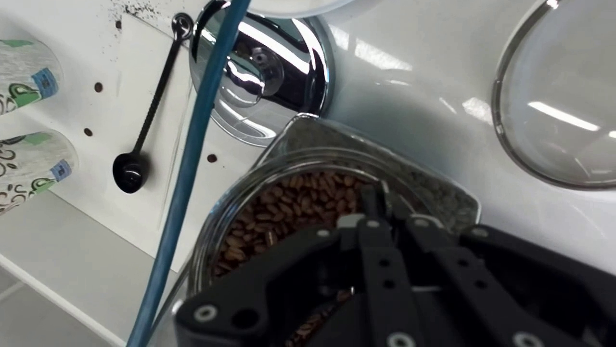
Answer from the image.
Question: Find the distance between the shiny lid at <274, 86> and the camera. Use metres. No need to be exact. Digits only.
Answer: 0.29

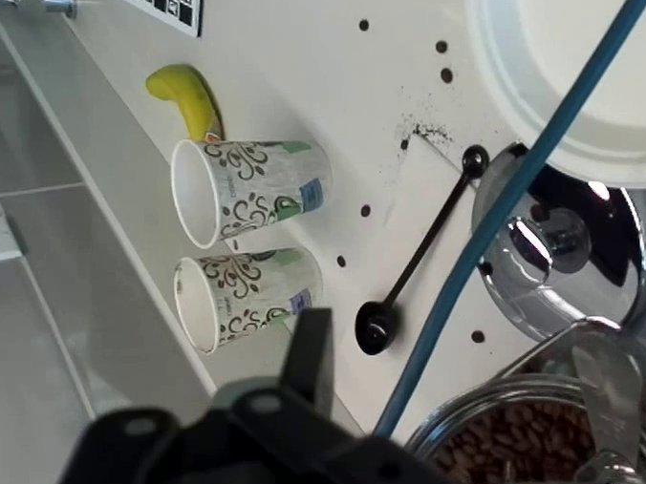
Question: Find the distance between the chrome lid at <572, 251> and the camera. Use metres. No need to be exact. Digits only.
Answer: 0.39

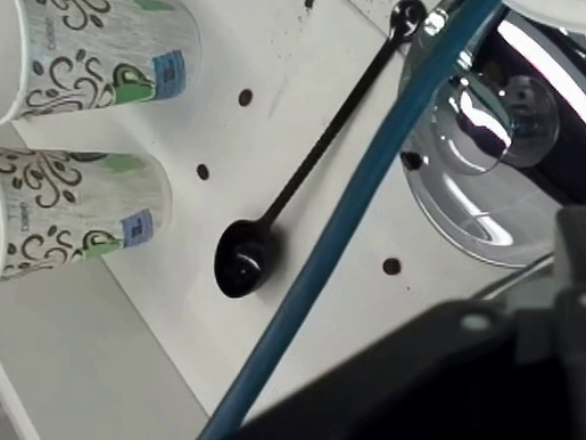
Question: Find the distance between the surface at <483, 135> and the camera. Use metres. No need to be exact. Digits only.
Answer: 0.34

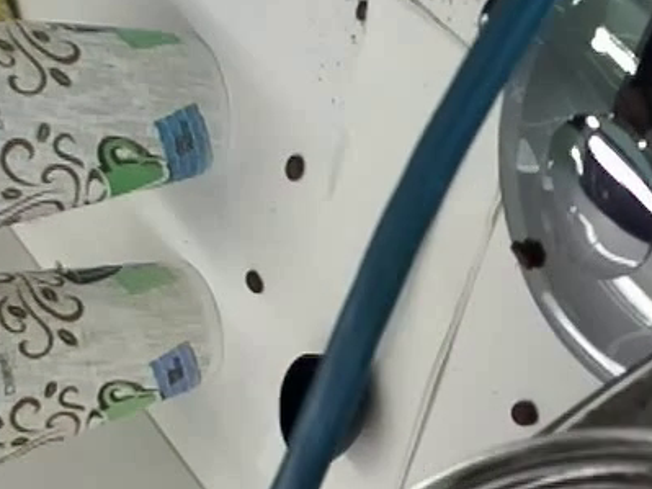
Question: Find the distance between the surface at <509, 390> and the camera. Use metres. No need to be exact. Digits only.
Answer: 0.40

